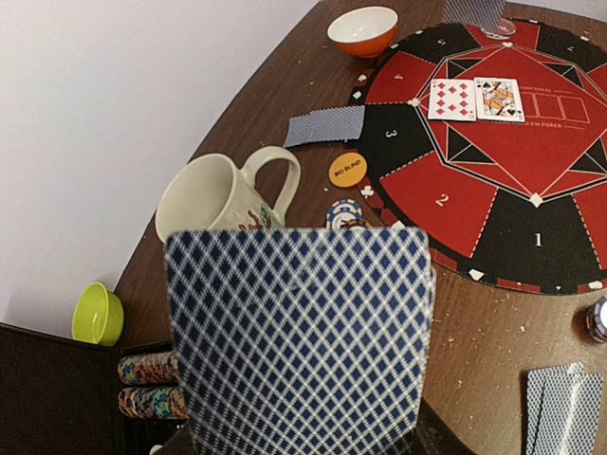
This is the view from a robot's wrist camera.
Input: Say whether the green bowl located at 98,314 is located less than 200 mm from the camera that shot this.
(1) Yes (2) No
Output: (2)
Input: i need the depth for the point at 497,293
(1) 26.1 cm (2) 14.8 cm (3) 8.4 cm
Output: (1)
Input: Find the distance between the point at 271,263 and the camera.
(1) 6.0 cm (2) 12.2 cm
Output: (1)
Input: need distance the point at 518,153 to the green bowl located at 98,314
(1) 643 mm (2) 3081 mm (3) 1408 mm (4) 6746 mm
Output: (1)
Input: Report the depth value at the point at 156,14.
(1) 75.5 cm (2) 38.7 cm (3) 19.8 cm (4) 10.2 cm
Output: (2)
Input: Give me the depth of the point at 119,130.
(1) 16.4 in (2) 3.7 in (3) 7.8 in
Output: (1)
